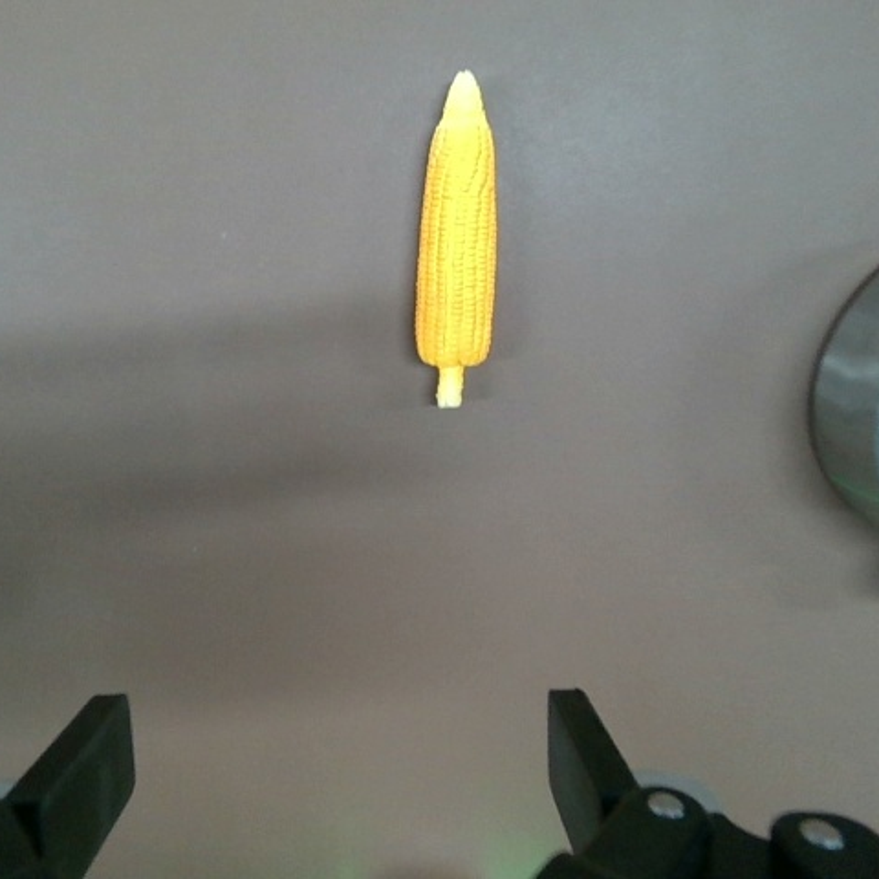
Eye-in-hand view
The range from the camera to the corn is 445 millimeters.
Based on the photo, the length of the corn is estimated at 213 millimeters.
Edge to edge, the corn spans 49 millimeters.
